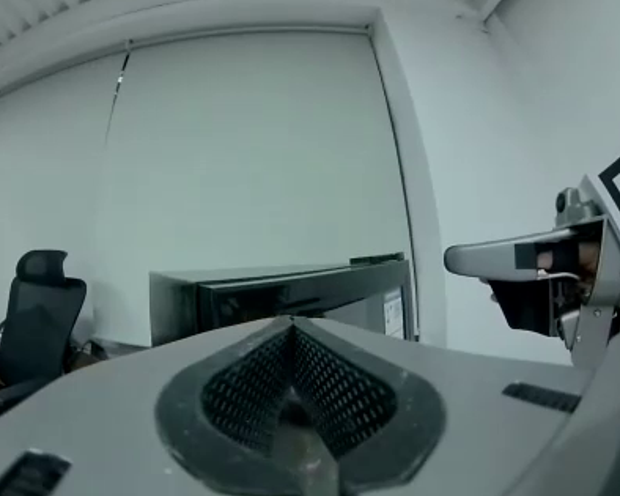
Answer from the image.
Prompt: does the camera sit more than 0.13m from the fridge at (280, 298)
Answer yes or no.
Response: yes

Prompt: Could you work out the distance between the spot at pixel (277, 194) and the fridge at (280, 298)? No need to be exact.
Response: about 0.98m

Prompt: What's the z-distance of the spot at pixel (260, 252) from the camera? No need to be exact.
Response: about 1.15m

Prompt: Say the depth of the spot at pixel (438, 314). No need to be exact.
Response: about 1.11m

